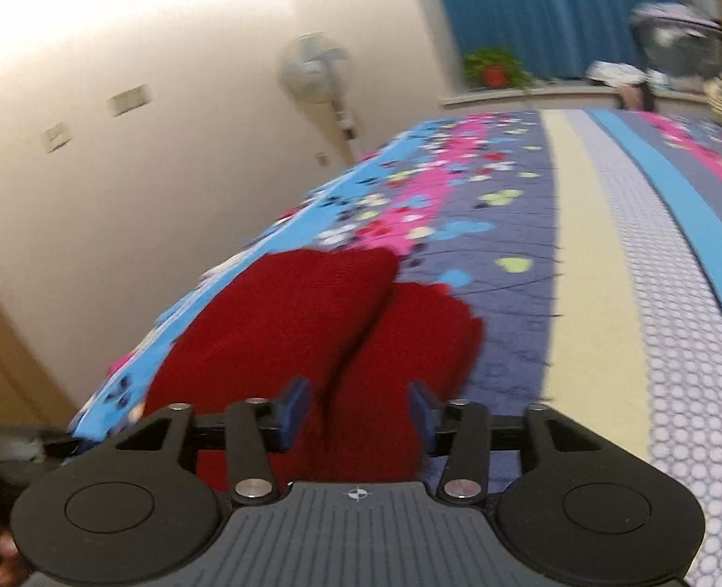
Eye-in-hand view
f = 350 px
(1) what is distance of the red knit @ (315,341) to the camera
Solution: about 9.6 inches
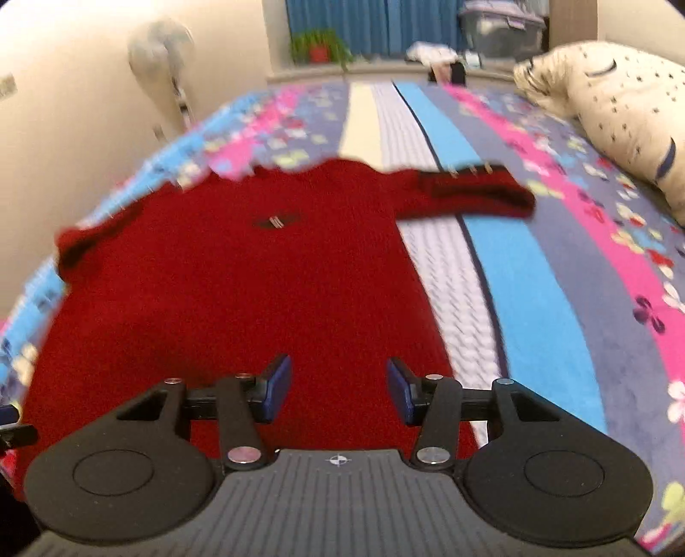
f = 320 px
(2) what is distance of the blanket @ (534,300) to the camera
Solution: about 12.0 inches
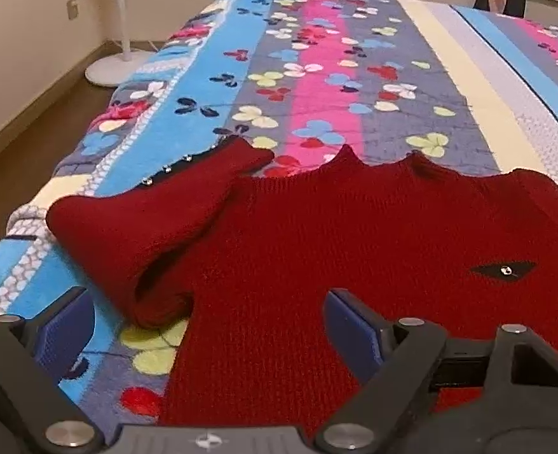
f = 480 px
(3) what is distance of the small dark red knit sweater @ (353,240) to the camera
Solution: about 19.0 inches
